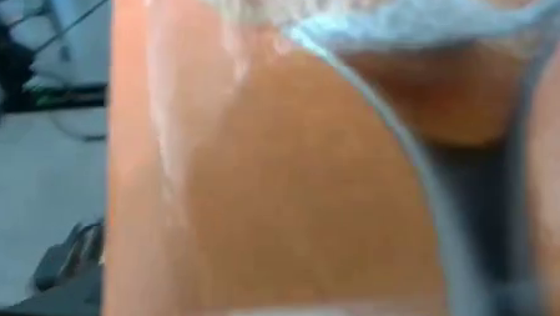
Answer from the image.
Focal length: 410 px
What depth does the camera see the spot at pixel x=67, y=276 at?
[1] 21.0 centimeters [2] 37.5 centimeters
2
In terms of distance from the camera, does the spot at pixel x=26, y=231 exceed the spot at pixel x=101, y=85?
[1] Yes [2] No
1
Find the distance between the spot at pixel x=23, y=214 and the camera.
[1] 64.4 centimeters [2] 128.6 centimeters [3] 181.6 centimeters [4] 91.0 centimeters
3
What's the camera's distance to the spot at pixel x=28, y=64?
[1] 74.2 centimeters [2] 34.0 centimeters
1
